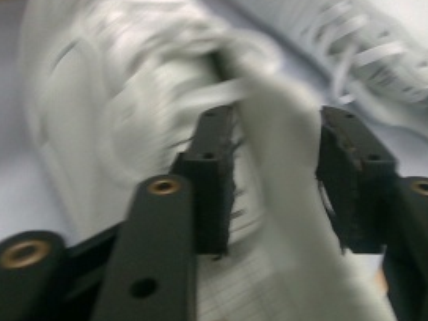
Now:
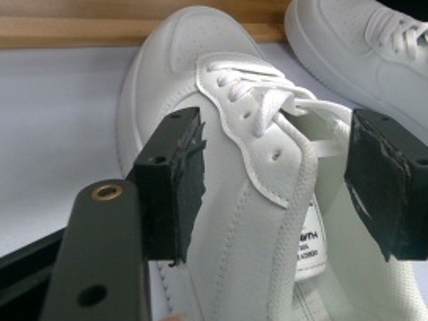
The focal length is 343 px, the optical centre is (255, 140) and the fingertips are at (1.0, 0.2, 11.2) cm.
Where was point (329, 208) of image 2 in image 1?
[264, 161]
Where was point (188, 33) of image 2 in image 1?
out of view
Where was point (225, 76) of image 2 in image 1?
[109, 14]
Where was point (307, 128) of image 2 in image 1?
[222, 65]
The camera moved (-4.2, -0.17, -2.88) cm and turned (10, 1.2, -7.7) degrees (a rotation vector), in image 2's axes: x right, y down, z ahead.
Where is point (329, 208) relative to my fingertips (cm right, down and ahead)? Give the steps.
Same point in image 1: (264, 161)
Lens distortion: small
Without the rotation = (264, 161) rotated by (-10, -1.2, 7.7) degrees = (250, 223)
Parallax in x = 250 - 329 = -79 px
Pixels from centre = 250 - 255 = -5 px
Depth = (focal length × move right - pixels from centre × move ahead) / parallax = (343 × (-4.2) - (-5) × (-2.88)) / (-79) = (-1440.6 - 14.4) / (-79) = -1455 / (-79) = 18.4 cm
Right of the camera = (x - centre x) × depth / focal length = (329 - 255) × 18.4 / 343 = 4.0 cm
Down from the camera = (y - centre y) × depth / focal length = (208 - 140) × 18.4 / 343 = 3.6 cm
From the fingertips = (right, down, depth) - fingertips = (4.0, 3.6, 18.4) - (1.0, 0.2, 11.2) = (3.0, 3.4, 7.2) cm
Is that point where the fingertips would close? no
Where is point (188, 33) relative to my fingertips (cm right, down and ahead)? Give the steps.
Same point in image 1: out of view, so can't triangulate
Depth ≈ 21.4 cm
Right of the camera = (x - centre x) × depth / focal length = (188 - 255) × 21.4 / 343 = -4.2 cm
Down from the camera = (y - centre y) × depth / focal length = (33 - 140) × 21.4 / 343 = -6.7 cm
From the fingertips = (right, down, depth) - fingertips = (-4.2, -6.7, 21.4) - (1.0, 0.2, 11.2) = (-5.2, -6.9, 10.2) cm
Is that point where the fingertips would close? no
